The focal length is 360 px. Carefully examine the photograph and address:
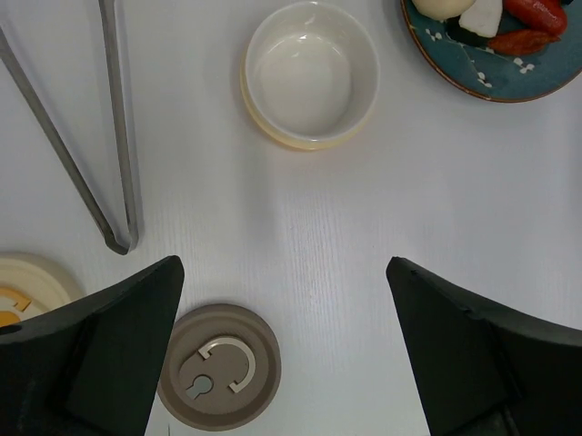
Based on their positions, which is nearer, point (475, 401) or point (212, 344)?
point (475, 401)

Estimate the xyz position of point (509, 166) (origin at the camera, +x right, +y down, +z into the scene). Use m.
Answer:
(0.224, -0.056, 0.363)

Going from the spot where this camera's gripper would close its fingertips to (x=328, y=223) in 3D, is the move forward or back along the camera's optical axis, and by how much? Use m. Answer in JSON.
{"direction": "forward", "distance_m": 0.194}

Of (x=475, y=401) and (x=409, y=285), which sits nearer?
(x=475, y=401)

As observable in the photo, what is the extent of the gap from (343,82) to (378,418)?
33.6cm

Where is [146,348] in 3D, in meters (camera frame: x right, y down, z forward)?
(-0.047, 0.041, 0.115)

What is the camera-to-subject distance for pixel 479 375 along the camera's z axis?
0.083 m

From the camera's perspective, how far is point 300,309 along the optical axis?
1.134 feet

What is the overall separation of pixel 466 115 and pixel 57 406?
1.270 ft

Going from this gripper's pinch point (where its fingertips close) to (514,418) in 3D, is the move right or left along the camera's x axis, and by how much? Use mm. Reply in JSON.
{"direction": "right", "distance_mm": 48}

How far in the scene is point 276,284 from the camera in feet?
1.119

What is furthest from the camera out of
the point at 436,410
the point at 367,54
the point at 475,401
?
the point at 367,54

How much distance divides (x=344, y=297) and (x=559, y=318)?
0.800 ft

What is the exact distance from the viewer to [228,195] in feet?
1.082

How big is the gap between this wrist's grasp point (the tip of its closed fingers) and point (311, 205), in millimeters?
195

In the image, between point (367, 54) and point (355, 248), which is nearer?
point (367, 54)

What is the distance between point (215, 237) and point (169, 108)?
12.4cm

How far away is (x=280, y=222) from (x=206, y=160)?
89 mm

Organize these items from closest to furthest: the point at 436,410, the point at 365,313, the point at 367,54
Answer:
1. the point at 436,410
2. the point at 367,54
3. the point at 365,313

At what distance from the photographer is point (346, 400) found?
0.358 m

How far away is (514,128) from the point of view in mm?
360

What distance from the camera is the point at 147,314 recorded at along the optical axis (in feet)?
0.378

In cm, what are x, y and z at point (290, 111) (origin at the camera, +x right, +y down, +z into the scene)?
(-0.2, -10.0, 32.2)

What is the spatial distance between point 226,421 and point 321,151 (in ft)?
0.880

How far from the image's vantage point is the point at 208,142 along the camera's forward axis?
12.77 inches

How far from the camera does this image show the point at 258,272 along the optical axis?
1.109 ft

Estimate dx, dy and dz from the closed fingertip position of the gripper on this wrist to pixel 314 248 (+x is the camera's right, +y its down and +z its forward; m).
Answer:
(0.023, 0.007, 0.194)
